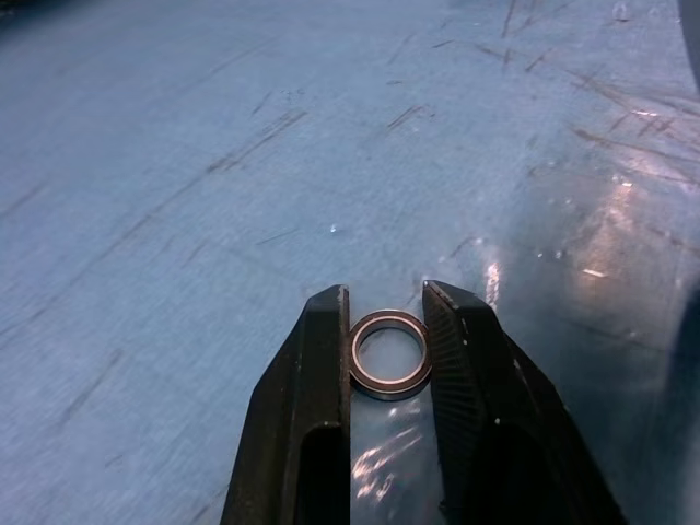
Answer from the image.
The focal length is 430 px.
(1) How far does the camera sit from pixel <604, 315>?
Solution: 0.097 m
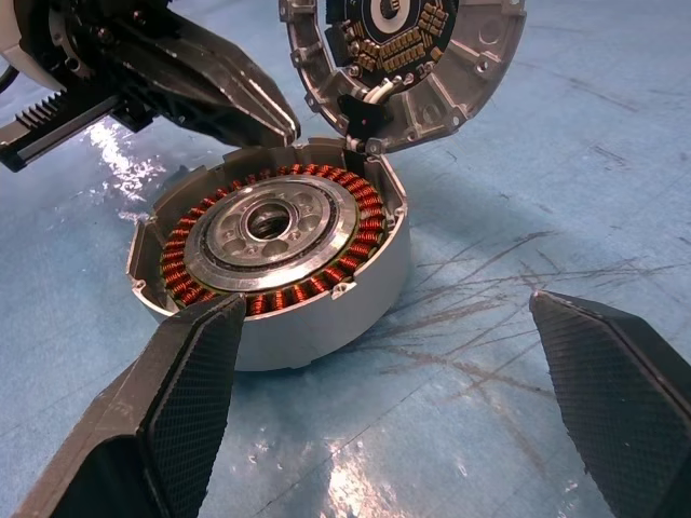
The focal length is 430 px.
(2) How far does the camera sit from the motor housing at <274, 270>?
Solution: 0.128 m
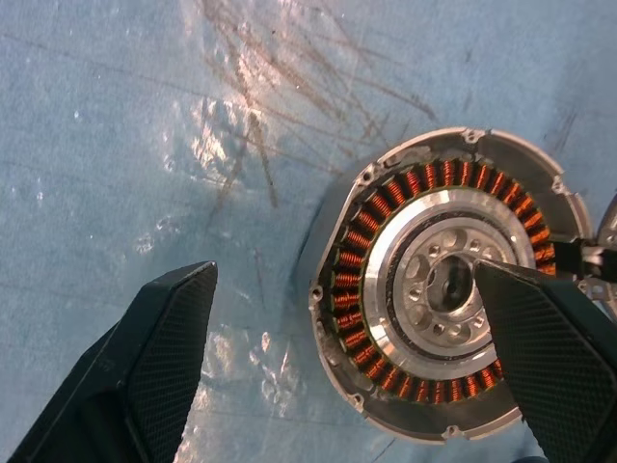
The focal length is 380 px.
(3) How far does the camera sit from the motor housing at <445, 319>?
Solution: 0.122 m
